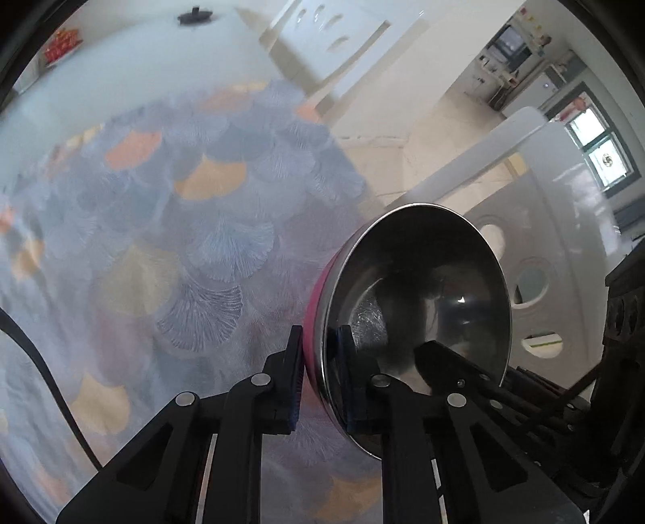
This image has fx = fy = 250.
Prompt: Please tell me the depth of pixel x=462, y=331 as seen from the camera. Reply in plain English.
Response: It's 14 centimetres away.

Prompt: Depth of pixel x=251, y=247 from the viewer? Reply in plain English.
Response: Depth: 17 centimetres.

Prompt: Which of these two is further from the camera: pixel x=139, y=209, pixel x=371, y=200? Reply in plain English.
Response: Pixel x=371, y=200 sits farther back.

Prompt: Please report the distance between the lens and pixel x=443, y=239. Reply in plain English.
Response: Around 14 centimetres.

Prompt: Please compute the straight-line distance between pixel x=252, y=364 and pixel x=251, y=247. Reply in plain English.
Response: Best guess: 8 centimetres.

